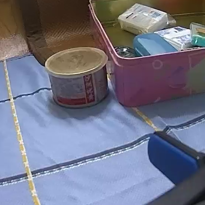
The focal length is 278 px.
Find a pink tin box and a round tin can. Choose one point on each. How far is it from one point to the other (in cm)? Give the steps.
Pink tin box: pixel (199, 75), depth: about 33.1 cm
Round tin can: pixel (79, 78), depth: about 34.5 cm
Difference in the image plane: about 15.8 cm
Depth difference = 34.5 - 33.1 = 1.4 cm
Distance = sqrt(difference in the image plane^2 + depth difference^2) = sqrt(15.8^2 + 1.4^2) = 15.9 cm
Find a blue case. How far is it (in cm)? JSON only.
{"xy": [153, 45], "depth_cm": 41.8}
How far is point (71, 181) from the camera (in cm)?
25.7
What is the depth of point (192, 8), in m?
0.59
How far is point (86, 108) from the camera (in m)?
0.36
